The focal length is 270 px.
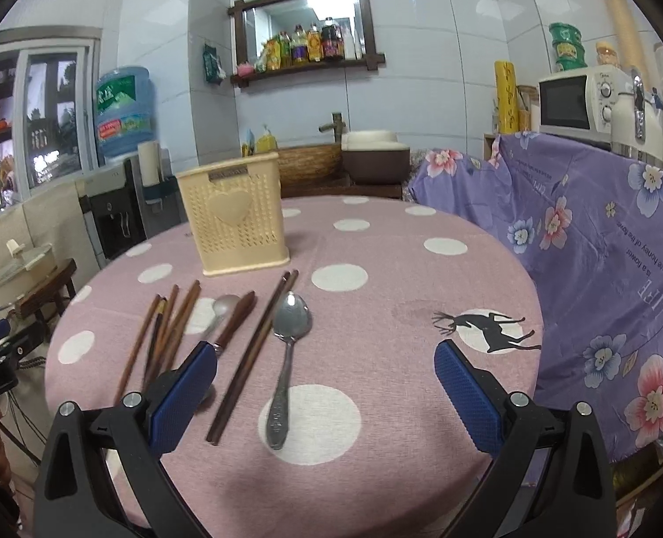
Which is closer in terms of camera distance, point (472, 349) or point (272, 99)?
point (472, 349)

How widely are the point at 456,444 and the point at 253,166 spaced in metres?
0.351

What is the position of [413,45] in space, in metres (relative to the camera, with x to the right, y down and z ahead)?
(0.407, -1.085, 0.933)

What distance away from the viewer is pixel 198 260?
433 millimetres

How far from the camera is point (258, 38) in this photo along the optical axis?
100.8cm

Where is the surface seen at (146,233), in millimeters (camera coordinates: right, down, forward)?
(-729, -137, 883)

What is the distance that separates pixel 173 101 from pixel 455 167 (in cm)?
114.1

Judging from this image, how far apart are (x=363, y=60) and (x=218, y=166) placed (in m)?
1.094

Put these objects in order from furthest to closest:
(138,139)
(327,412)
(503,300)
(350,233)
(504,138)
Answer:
(504,138), (138,139), (350,233), (503,300), (327,412)

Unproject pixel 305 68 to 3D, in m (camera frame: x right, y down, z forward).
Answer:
(-0.115, -0.950, 1.022)

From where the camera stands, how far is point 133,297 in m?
0.327

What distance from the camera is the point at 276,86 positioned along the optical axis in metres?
1.126

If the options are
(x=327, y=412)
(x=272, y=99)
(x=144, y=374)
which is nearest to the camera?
(x=327, y=412)

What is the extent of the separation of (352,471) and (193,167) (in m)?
1.174

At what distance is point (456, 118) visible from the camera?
1.084 m

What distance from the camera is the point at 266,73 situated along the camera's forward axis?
102.9 centimetres

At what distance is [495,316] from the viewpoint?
0.242 metres

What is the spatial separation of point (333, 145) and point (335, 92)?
0.439 meters

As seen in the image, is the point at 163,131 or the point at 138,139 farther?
the point at 163,131

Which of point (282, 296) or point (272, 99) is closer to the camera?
point (282, 296)

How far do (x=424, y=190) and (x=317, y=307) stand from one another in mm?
684

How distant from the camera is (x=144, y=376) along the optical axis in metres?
0.195

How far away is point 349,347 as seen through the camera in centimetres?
23.1
